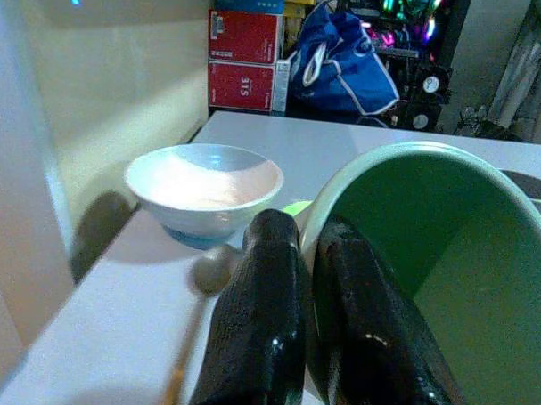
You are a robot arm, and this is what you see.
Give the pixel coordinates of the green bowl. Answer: [413, 283]
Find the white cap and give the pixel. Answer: no white cap in view
